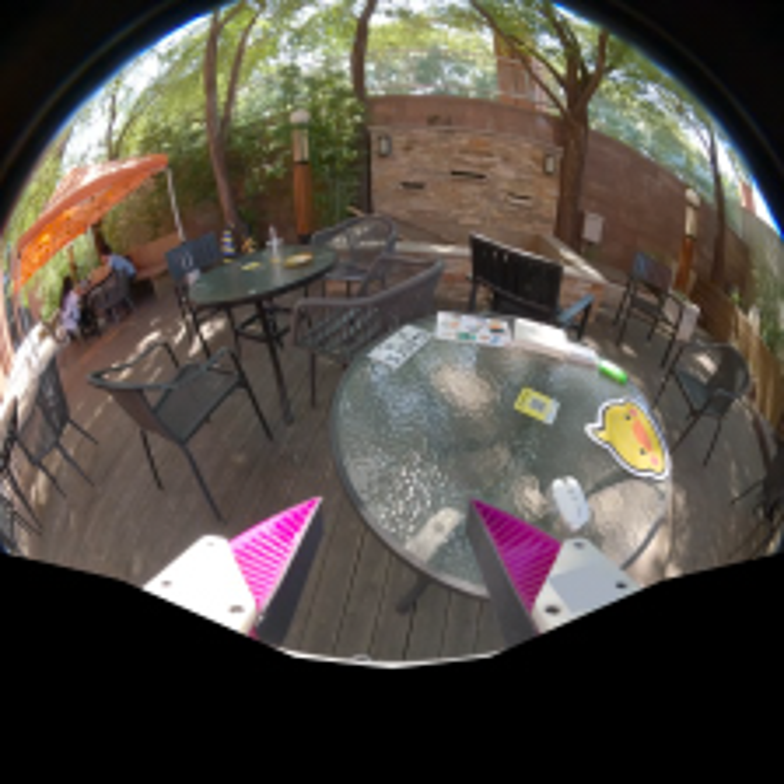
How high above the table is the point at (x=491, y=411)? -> Its height is 0.0cm.
